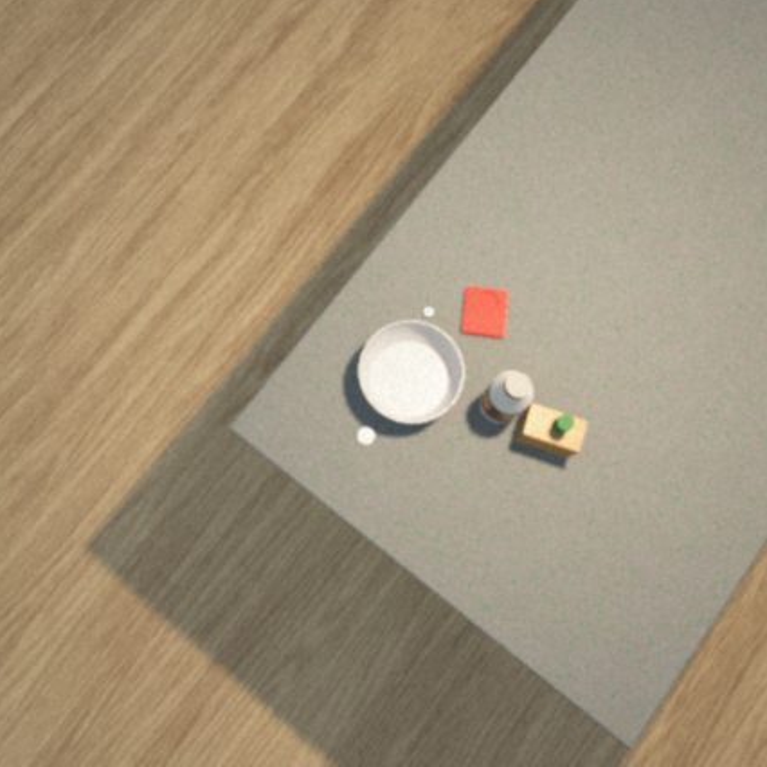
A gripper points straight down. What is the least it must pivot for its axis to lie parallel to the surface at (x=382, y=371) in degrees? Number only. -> 89
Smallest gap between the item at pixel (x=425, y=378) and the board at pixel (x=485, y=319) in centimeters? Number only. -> 3.8
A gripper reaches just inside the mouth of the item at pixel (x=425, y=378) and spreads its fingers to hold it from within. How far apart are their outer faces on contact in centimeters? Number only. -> 13.3
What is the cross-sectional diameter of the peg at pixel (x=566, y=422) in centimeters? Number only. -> 2.1
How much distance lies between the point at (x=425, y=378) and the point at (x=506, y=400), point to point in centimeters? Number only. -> 14.5
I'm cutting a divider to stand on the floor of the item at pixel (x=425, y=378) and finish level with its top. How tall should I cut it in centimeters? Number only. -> 5.2
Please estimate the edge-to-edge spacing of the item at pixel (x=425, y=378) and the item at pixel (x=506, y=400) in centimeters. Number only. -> 3.2
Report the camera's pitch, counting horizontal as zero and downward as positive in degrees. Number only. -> 78
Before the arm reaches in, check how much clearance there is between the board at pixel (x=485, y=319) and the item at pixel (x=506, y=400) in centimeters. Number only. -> 6.6
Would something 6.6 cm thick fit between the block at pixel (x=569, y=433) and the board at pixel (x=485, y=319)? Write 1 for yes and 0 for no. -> 1
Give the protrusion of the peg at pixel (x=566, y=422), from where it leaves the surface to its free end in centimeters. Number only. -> 3.5
